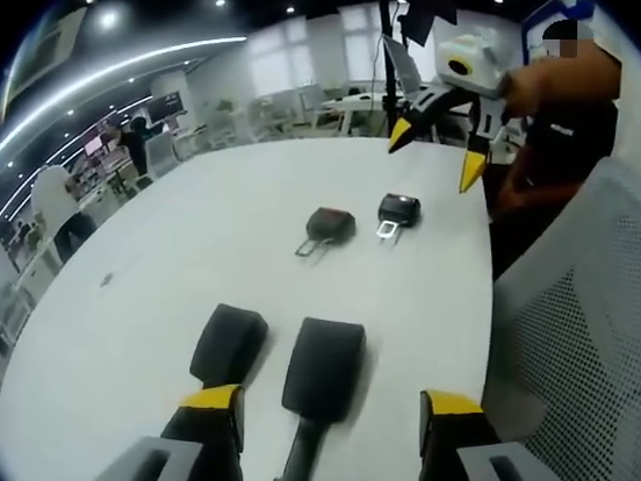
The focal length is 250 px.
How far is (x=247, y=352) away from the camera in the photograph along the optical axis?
0.603 ft

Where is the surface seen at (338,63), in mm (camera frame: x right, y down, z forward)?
(240, -2716, 3061)

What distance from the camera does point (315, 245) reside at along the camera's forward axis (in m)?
0.296

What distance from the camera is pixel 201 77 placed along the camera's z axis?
3110mm

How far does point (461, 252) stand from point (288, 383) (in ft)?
0.756

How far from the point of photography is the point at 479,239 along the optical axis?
265 mm

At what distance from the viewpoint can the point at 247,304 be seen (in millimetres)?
240

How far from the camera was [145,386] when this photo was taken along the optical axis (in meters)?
0.169

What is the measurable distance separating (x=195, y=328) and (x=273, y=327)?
90mm

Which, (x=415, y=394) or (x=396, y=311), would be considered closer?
(x=415, y=394)

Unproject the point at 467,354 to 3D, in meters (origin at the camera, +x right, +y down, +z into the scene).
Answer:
(0.121, 0.090, 0.161)

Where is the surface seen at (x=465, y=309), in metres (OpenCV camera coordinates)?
(0.134, 0.061, 0.195)

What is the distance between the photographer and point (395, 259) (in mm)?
260

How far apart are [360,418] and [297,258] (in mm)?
187

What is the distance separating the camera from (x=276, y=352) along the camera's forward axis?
19.3 centimetres

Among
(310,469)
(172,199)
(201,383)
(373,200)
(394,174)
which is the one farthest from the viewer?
(172,199)

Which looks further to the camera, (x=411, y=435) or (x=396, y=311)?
(x=396, y=311)

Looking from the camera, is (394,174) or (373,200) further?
(394,174)

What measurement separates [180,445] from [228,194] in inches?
18.78

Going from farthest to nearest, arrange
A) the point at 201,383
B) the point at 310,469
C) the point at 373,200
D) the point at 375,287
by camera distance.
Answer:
1. the point at 373,200
2. the point at 375,287
3. the point at 201,383
4. the point at 310,469

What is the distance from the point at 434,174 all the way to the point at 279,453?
47.0 cm

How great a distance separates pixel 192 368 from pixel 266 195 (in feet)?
1.069

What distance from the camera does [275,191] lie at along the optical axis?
44.1cm
